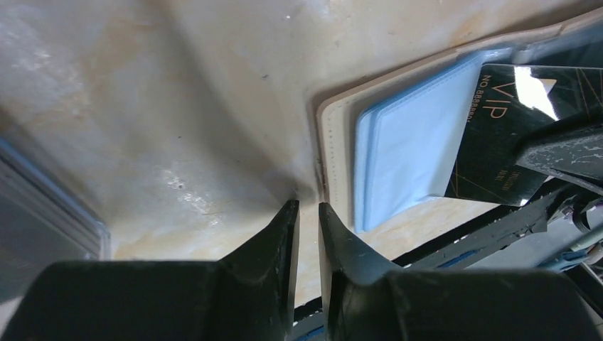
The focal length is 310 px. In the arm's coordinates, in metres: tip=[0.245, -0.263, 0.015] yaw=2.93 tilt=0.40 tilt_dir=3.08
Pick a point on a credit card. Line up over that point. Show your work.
Credit card: at (491, 142)
Where the gripper would land: (303, 203)
Gap right in the picture ≈ 0.091 m
Gap up in the picture ≈ 0.024 m
Picture right, in the arm's axes = (cos(yaw), sin(yaw)) = (cos(2.93), sin(2.93)) = (-0.978, 0.210)
Picture up, in the arm's axes = (-sin(yaw), cos(yaw)) = (-0.210, -0.978)
Move = gap right * picture right + gap up * picture up = 0.091 * (-0.978, 0.210) + 0.024 * (-0.210, -0.978) = (-0.094, -0.004) m
Target = tip + move = (0.245, -0.263) + (-0.094, -0.004) = (0.151, -0.267) m
Distance to move = sqrt((-0.094)^2 + (-0.004)^2) = 0.094 m
Lined up to begin with (within 0.02 m)? 0.094 >= 0.02, so no
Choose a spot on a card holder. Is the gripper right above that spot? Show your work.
Card holder: at (335, 157)
Where the gripper would land: (303, 203)
Gap right in the picture ≈ 0.014 m
Gap up in the picture ≈ 0.031 m
Picture right, in the arm's axes = (cos(yaw), sin(yaw)) = (cos(2.93), sin(2.93)) = (-0.978, 0.210)
Picture up, in the arm's axes = (-sin(yaw), cos(yaw)) = (-0.210, -0.978)
Move = gap right * picture right + gap up * picture up = 0.014 * (-0.978, 0.210) + 0.031 * (-0.210, -0.978) = (-0.020, -0.027) m
Target = tip + move = (0.245, -0.263) + (-0.020, -0.027) = (0.225, -0.290) m
Distance to move = sqrt((-0.020)^2 + (-0.027)^2) = 0.034 m
Lined up (within 0.02 m)? 0.034 >= 0.02, so no
